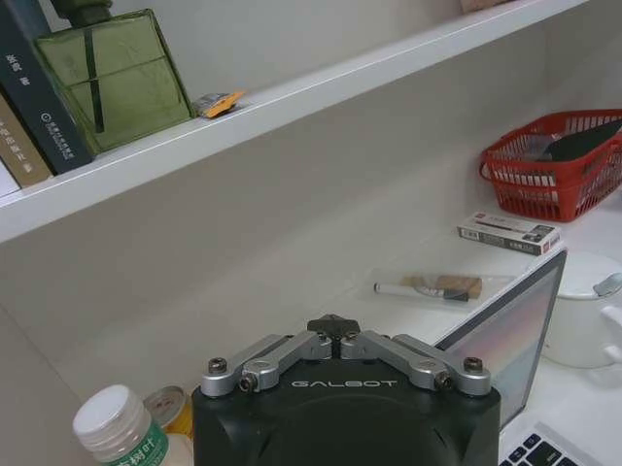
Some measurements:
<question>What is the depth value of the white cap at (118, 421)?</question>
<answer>About 25.0 centimetres</answer>
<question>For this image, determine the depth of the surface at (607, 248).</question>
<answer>About 54.7 centimetres</answer>
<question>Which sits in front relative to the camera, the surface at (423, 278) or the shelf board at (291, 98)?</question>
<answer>The shelf board at (291, 98)</answer>
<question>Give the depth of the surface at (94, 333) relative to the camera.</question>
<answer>About 46.7 centimetres</answer>
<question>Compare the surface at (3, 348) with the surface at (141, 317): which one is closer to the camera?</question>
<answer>The surface at (3, 348)</answer>
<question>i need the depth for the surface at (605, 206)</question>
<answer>About 63.4 centimetres</answer>
